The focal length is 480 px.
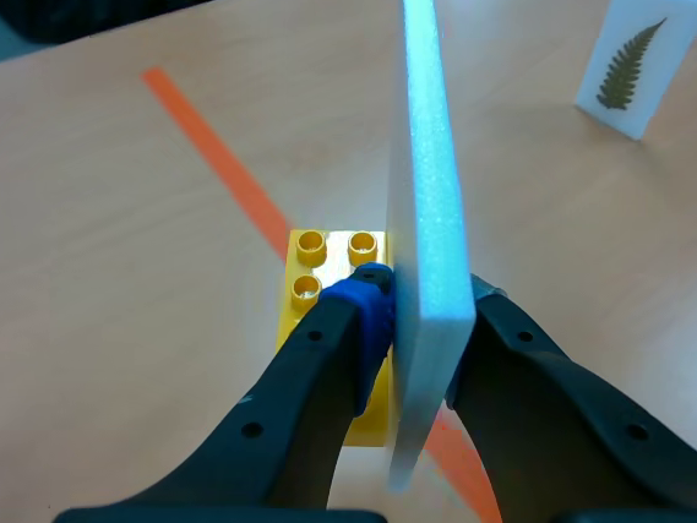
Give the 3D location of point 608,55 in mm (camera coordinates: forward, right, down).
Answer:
(343, 190, -151)

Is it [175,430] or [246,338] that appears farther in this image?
[246,338]

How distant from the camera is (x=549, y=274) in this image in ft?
0.954

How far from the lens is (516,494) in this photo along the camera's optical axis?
0.088 metres

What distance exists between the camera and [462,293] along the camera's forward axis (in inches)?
2.71

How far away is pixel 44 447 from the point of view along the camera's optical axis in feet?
0.792

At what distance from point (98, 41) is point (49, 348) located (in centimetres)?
31.8

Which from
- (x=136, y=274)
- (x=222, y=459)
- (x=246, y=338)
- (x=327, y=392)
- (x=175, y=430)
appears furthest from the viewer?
(x=136, y=274)

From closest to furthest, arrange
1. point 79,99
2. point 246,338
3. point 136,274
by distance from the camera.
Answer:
point 246,338 < point 136,274 < point 79,99

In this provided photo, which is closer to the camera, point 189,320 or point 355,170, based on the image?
point 189,320

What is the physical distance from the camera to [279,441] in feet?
0.220

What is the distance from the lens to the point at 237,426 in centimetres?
7.0

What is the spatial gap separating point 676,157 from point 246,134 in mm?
324

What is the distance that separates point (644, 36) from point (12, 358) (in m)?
0.441

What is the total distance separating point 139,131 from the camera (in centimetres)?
37.7

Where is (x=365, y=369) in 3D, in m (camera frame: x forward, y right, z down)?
(0.111, 0.004, 0.025)

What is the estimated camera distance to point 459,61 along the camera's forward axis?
420mm

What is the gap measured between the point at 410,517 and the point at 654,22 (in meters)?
0.337

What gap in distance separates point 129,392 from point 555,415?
23.9cm

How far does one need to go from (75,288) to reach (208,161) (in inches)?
4.94

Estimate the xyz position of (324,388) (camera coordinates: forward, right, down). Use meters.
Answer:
(0.084, -0.004, 0.022)

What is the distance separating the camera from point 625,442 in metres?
0.062
